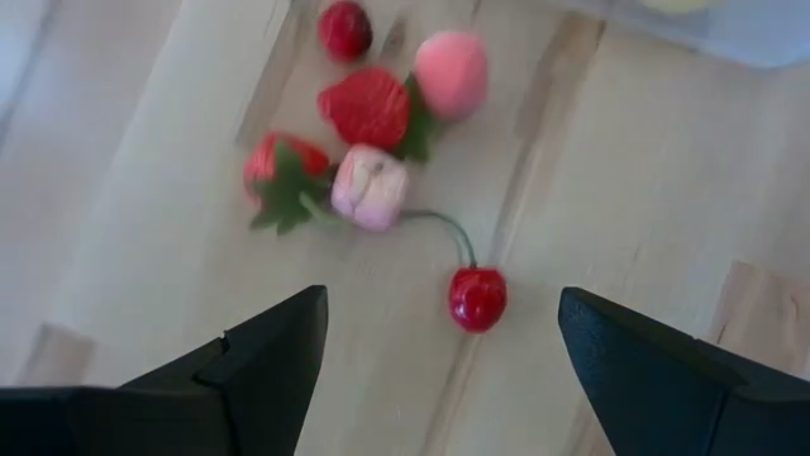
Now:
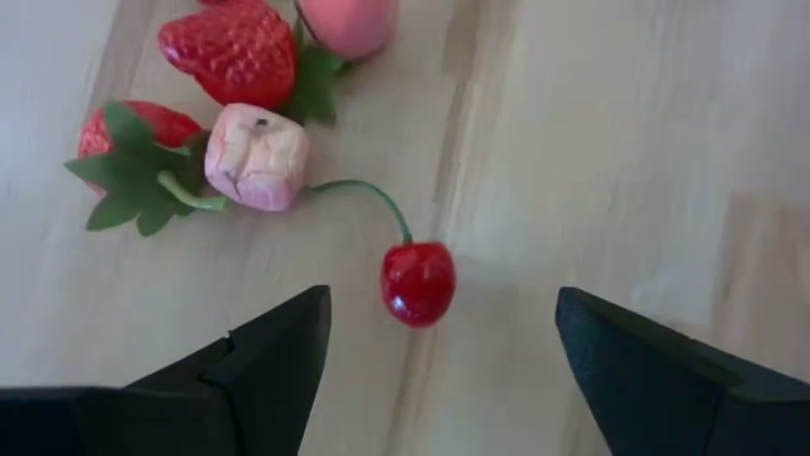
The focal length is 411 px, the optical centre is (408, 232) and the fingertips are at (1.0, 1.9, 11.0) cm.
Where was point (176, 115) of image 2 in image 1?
[318, 153]
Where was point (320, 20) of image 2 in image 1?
[432, 93]
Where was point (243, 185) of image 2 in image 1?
[359, 210]
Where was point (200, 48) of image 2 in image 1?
[346, 108]
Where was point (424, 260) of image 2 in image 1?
[484, 283]
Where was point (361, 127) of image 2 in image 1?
[446, 168]
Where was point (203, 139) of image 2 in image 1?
[333, 170]
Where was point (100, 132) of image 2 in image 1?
[268, 162]
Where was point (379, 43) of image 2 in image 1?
[471, 111]
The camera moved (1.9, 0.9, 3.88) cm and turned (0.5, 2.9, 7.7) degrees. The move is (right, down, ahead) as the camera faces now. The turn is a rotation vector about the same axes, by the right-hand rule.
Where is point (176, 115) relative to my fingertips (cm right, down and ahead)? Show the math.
Same point in image 1: (318, 153)
Lens distortion: small
Corrected for the turn = (318, 153) rotated by (-0.5, -2.9, -7.7) degrees = (286, 170)
Shift in x = 286 − 176 = 110 px
Pixels from centre = 286 − 408 = -122 px
Depth = (focal length × move right − pixels from centre × move ahead) ÷ shift = (411 × 1.9 − (-122) × 3.88) ÷ 110 = (780.9 − (-473.36)) ÷ 110 = 1254.26 ÷ 110 = 11.4 cm
Right of the camera = (x − centre x) × depth ÷ focal length = (176 − 408) × 11.4 ÷ 411 = -6.4 cm
Down from the camera = (y − centre y) × depth ÷ focal length = (115 − 232) × 11.4 ÷ 411 = -3.2 cm
Offset = (right, down, depth) − fingertips = (-6.4, -3.2, 11.4) − (1.0, 1.9, 11.0) = (-7.4, -5.1, 0.4) cm
Between the fingers? no
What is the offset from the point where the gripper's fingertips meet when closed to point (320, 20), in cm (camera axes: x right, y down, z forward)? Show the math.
Same point in image 1: (432, 93)
Lens distortion: small
Corrected for the turn = (432, 93) rotated by (-0.5, -2.9, -7.7) degrees = (393, 96)
Shift in y = 96 − 20 = 76 px
Pixels from centre = 96 − 232 = -136 px
Depth = (focal length × move down − pixels from centre × move ahead) ÷ shift = (411 × 0.9 − (-136) × 3.88) ÷ 76 = (369.9 − (-527.68)) ÷ 76 = 897.58 ÷ 76 = 11.8 cm
Right of the camera = (x − centre x) × depth ÷ focal length = (320 − 408) × 11.8 ÷ 411 = -2.5 cm
Down from the camera = (y − centre y) × depth ÷ focal length = (20 − 232) × 11.8 ÷ 411 = -6.1 cm
Offset = (right, down, depth) − fingertips = (-2.5, -6.1, 11.8) − (1.0, 1.9, 11.0) = (-3.5, -8.0, 0.8) cm
Between the fingers? no
